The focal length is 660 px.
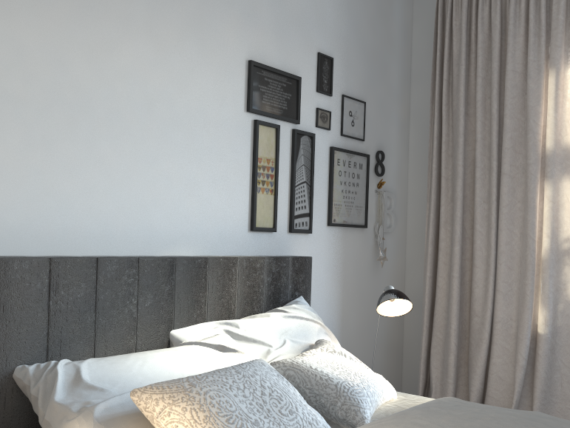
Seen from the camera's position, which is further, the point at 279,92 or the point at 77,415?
the point at 279,92

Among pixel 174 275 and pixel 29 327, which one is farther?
pixel 174 275

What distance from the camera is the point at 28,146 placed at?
2.13 m

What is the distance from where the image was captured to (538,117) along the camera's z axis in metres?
3.33

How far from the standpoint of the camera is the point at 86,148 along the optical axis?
2.30m

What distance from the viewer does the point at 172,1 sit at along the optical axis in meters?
2.60

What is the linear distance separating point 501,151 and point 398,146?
665mm

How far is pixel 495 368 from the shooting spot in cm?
338

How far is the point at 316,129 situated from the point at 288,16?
57 cm

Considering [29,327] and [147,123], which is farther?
[147,123]

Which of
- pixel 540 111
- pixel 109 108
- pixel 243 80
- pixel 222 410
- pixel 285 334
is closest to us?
pixel 222 410

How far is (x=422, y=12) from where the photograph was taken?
4079 mm

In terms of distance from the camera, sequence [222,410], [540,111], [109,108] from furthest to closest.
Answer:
[540,111], [109,108], [222,410]

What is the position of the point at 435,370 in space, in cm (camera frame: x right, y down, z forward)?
(82, 85, 355)

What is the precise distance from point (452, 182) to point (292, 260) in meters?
1.21

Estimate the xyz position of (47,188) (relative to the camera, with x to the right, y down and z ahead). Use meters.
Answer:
(-0.79, -0.09, 2.18)

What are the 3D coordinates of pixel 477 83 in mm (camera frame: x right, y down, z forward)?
(1047, -706, 3566)

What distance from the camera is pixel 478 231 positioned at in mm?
3506

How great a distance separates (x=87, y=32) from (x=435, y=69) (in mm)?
2124

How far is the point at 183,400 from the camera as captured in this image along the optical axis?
1.68 meters

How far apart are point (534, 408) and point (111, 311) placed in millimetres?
2217

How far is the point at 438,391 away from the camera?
11.5ft

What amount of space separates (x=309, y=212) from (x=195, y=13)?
3.64 ft
